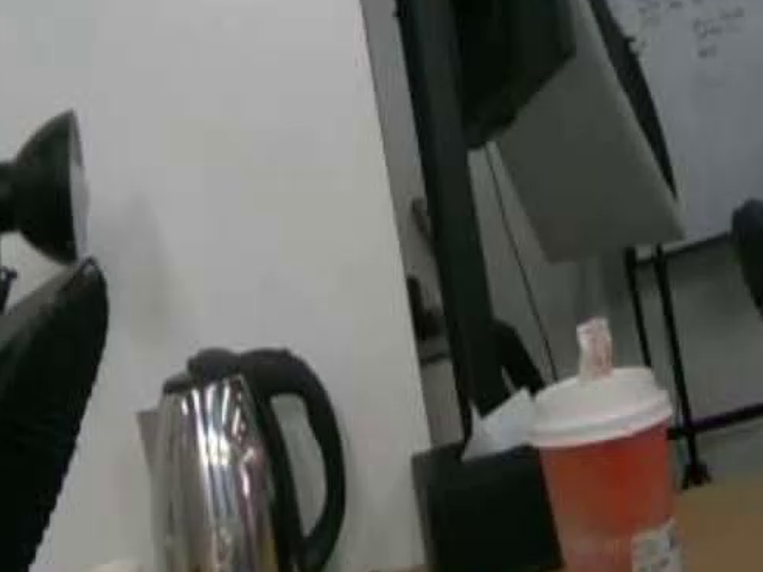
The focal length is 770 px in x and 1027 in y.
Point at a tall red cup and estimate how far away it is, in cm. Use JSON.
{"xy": [603, 422], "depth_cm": 43.4}
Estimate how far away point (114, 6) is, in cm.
94.7
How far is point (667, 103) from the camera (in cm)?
300.2
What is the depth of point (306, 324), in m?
0.921
